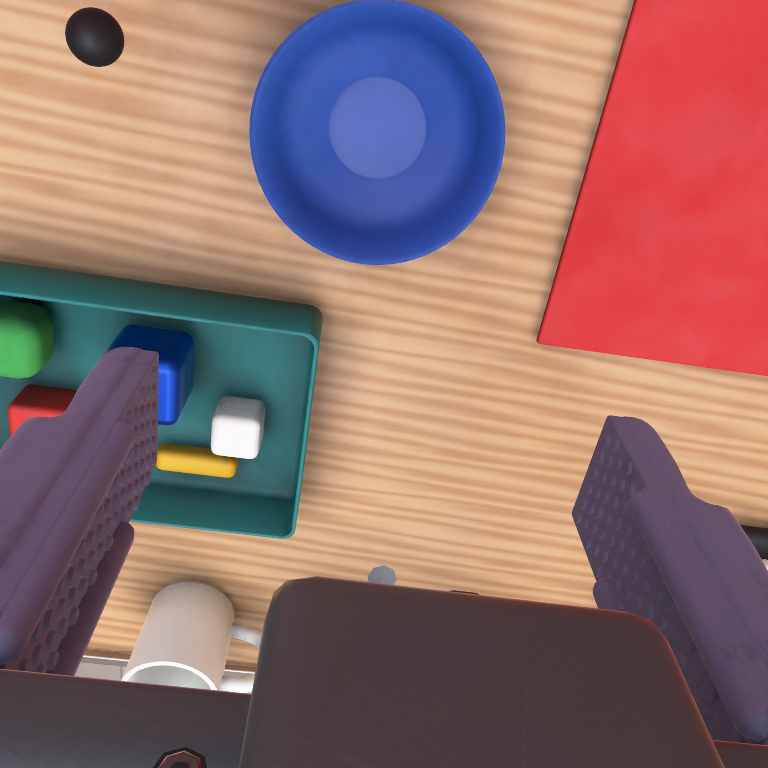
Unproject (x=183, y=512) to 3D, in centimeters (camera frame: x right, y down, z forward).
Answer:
(-14.9, 9.6, 53.5)

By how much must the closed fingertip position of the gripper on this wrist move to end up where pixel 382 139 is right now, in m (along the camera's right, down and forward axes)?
(0.000, -0.160, 0.277)

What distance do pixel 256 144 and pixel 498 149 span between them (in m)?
0.133

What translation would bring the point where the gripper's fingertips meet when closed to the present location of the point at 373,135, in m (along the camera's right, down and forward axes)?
(-0.005, -0.162, 0.276)

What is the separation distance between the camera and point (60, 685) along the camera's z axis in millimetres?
67

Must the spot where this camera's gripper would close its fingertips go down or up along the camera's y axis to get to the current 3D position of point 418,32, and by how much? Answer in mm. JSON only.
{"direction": "up", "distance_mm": 202}

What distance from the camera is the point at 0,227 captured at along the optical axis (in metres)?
0.466

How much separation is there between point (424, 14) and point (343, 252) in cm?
13.3

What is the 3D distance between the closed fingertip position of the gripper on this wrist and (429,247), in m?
0.282

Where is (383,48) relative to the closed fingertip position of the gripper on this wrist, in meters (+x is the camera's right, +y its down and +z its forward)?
(0.001, -0.200, 0.246)

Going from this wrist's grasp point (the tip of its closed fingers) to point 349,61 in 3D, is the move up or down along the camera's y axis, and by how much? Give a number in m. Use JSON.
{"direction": "up", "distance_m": 0.195}

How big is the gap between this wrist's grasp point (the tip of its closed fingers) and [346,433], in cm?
38.9

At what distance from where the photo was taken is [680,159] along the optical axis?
44.2 centimetres

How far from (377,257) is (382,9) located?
0.131m

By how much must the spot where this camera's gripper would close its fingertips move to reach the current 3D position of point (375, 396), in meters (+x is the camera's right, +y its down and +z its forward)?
(-0.005, -0.003, 0.372)

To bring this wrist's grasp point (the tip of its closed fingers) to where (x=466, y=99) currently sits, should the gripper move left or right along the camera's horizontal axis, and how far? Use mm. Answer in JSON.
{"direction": "right", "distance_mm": 48}

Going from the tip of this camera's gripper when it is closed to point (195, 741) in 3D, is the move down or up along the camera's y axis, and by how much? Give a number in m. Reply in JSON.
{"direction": "down", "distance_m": 0.020}

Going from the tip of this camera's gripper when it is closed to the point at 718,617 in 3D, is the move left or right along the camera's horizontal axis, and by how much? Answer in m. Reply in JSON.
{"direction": "right", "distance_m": 0.050}

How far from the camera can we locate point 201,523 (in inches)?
20.79

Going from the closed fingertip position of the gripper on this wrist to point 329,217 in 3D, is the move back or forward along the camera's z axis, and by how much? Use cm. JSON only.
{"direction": "forward", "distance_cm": 28.3}
